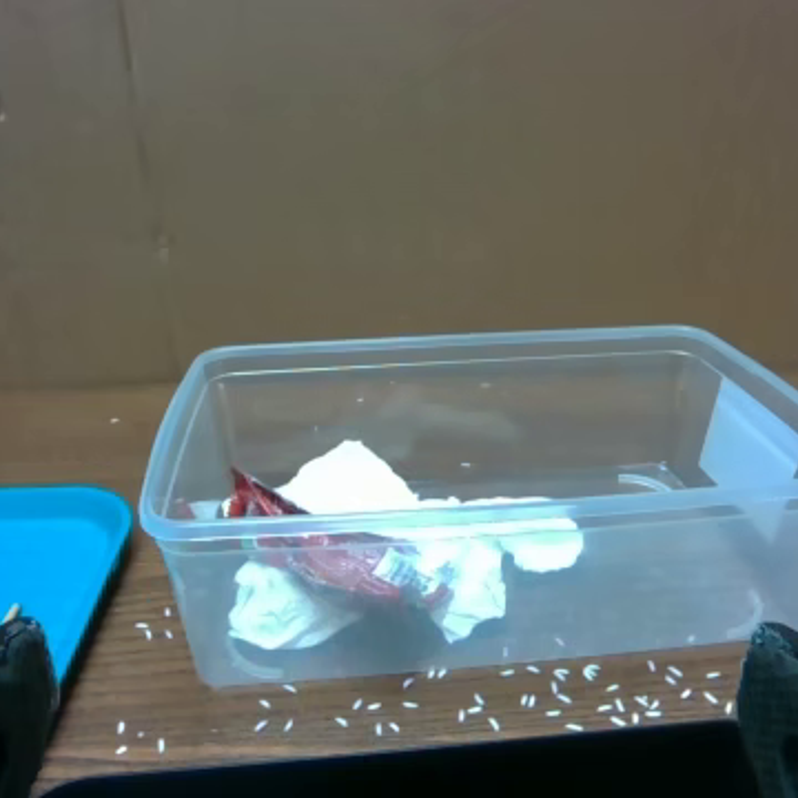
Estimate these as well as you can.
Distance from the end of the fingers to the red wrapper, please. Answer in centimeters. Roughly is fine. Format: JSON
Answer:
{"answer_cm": 20}
